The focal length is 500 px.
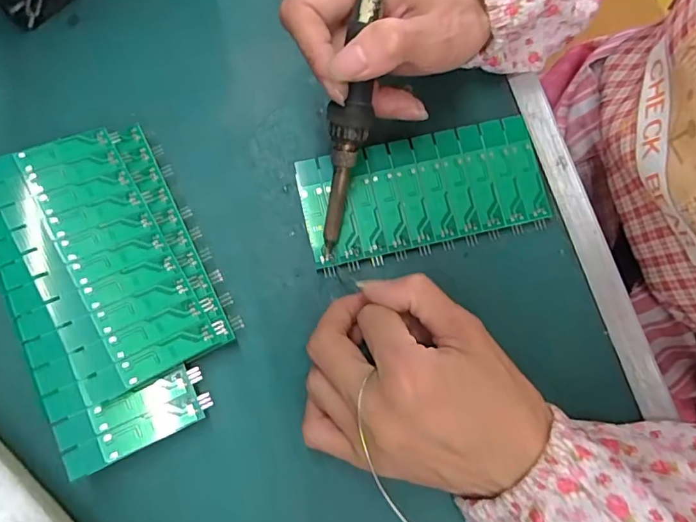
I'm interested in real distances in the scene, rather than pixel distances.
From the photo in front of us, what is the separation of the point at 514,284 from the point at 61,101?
0.295m

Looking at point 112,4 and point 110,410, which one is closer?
point 110,410

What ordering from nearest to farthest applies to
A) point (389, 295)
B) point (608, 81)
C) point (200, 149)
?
1. point (389, 295)
2. point (200, 149)
3. point (608, 81)

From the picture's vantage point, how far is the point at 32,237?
24.8cm

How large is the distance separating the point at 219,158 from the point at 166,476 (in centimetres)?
17.6

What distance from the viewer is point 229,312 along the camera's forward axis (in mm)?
272

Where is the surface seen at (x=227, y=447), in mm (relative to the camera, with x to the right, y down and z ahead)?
(-63, 97, 266)

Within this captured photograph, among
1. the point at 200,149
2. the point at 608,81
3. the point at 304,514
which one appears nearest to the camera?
the point at 304,514

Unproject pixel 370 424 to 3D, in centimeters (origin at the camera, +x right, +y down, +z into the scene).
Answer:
(0.9, 6.8, 21.2)

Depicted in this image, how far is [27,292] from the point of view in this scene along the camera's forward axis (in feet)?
0.818

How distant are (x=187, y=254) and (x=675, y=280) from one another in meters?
0.289

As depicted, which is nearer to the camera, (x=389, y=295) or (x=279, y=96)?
(x=389, y=295)

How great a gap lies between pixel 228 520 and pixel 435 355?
0.140 metres

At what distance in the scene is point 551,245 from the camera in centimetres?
29.3

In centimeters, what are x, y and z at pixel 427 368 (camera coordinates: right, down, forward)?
(3.2, 4.3, 20.6)

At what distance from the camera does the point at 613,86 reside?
0.347 metres

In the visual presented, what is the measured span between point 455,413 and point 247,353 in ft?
0.402

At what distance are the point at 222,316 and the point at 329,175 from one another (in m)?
0.098

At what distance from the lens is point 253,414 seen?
0.272m

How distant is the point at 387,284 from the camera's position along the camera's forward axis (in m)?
0.239

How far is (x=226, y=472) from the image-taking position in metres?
0.263

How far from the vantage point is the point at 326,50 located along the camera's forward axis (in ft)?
0.730

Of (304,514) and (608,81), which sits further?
(608,81)
